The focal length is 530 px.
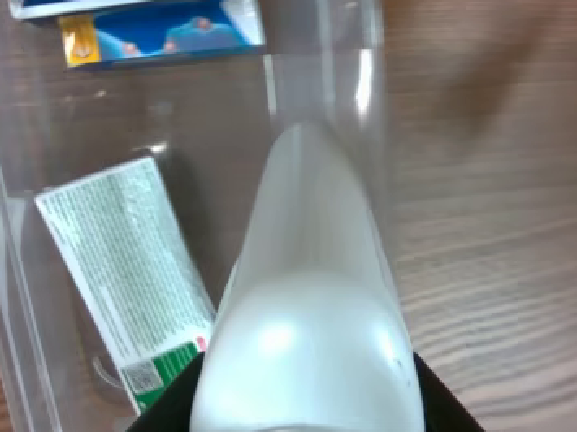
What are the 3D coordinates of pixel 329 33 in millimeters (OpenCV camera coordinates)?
(22, -96, 272)

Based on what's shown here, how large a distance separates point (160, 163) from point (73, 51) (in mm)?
68

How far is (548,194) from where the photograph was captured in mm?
339

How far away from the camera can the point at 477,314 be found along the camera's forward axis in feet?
1.107

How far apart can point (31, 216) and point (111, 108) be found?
0.200 ft

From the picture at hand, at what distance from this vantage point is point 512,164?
325 millimetres

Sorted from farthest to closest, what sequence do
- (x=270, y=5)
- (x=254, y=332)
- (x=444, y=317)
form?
(x=444, y=317) → (x=270, y=5) → (x=254, y=332)

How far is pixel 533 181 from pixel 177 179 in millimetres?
225

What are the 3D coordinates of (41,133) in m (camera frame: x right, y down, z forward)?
(-0.110, -0.037, 0.239)

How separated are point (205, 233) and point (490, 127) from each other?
0.596ft

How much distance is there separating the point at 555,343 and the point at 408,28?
241mm

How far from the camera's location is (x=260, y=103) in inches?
10.54

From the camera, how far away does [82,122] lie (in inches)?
9.57

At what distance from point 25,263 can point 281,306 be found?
21.7 centimetres

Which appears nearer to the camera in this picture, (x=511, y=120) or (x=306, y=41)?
(x=306, y=41)

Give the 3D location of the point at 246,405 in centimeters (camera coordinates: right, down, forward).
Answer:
(-0.5, 2.2, 6.4)

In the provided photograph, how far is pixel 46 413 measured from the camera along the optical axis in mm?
263

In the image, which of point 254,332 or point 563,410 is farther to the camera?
point 563,410

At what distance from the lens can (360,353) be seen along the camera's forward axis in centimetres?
6.4

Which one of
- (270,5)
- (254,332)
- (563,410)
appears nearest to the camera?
(254,332)

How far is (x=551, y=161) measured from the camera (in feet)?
1.098

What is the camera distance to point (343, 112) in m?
0.283

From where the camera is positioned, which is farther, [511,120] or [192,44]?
[511,120]
